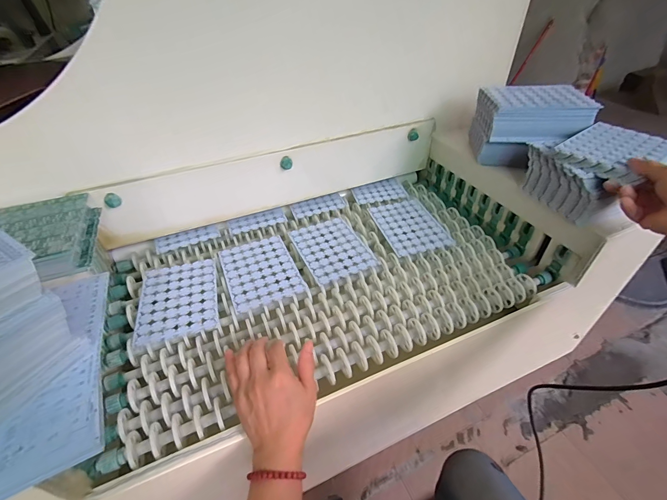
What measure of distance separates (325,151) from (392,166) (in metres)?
0.154

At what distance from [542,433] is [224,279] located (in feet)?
4.327

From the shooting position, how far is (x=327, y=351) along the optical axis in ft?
1.534

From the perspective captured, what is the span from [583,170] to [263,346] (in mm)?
503

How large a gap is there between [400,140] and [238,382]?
0.571 m

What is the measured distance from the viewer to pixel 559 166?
0.505m

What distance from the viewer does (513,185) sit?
1.950 ft

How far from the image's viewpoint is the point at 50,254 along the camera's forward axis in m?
0.424

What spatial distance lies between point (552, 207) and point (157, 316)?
2.084 feet

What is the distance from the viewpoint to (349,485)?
109.3 cm

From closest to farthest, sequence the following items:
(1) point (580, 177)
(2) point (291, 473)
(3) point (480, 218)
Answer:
(2) point (291, 473) < (1) point (580, 177) < (3) point (480, 218)

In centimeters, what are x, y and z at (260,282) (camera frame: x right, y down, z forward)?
(-12.1, 5.4, 55.1)

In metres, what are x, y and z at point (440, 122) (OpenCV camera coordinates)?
(0.236, -0.283, 0.740)

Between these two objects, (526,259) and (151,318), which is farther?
(526,259)

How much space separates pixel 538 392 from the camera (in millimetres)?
1315

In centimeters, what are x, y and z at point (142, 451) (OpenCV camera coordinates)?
(-21.8, 22.9, 38.0)

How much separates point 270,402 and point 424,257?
1.204 ft

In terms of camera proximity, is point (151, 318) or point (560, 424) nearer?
point (151, 318)

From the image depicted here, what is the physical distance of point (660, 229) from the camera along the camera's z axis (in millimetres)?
418

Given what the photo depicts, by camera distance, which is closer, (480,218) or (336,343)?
(336,343)

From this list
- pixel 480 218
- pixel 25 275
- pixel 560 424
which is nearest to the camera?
pixel 25 275

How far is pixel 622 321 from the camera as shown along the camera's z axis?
5.125 ft

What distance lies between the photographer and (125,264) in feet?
2.064
